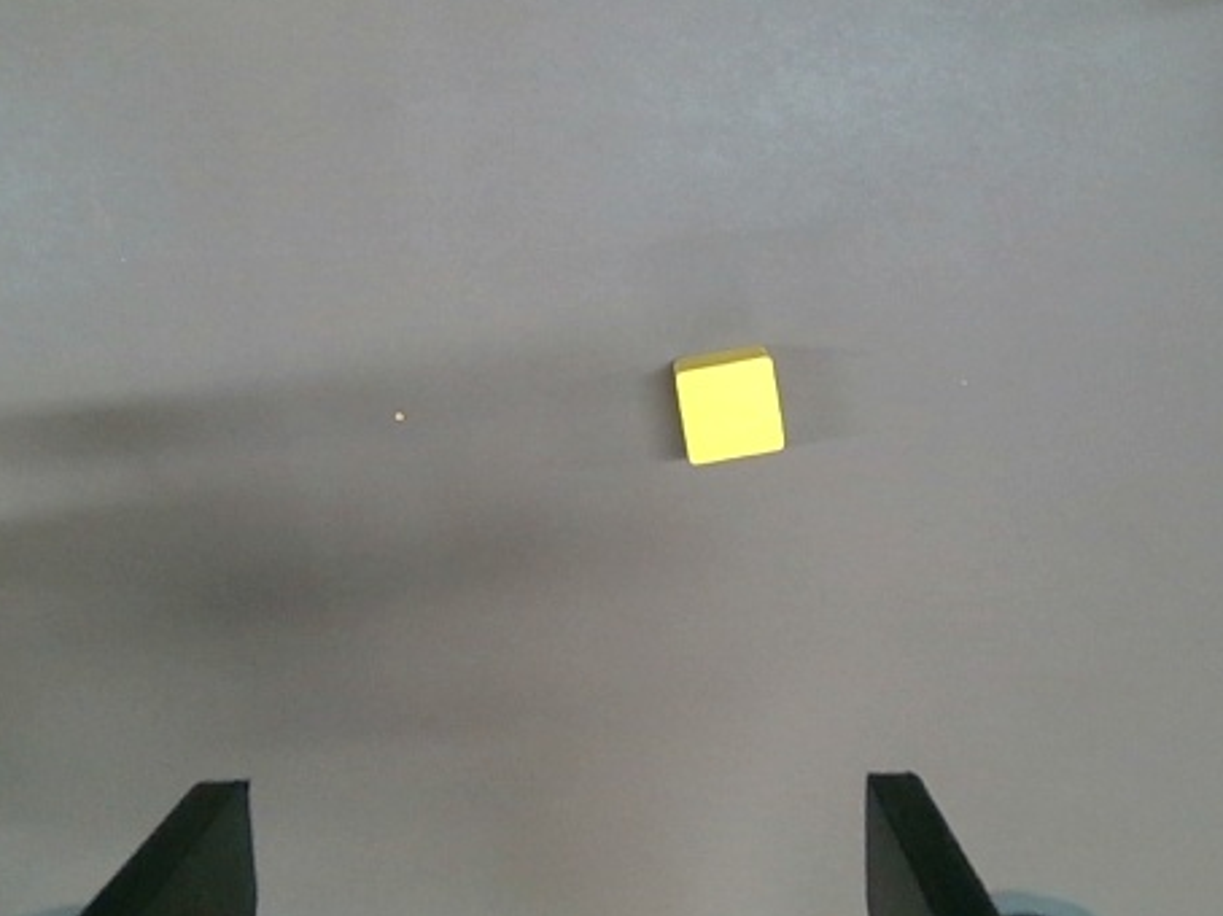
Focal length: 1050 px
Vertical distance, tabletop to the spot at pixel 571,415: 0.0 cm.
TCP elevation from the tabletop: 42.1 cm.
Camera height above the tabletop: 56.9 cm.
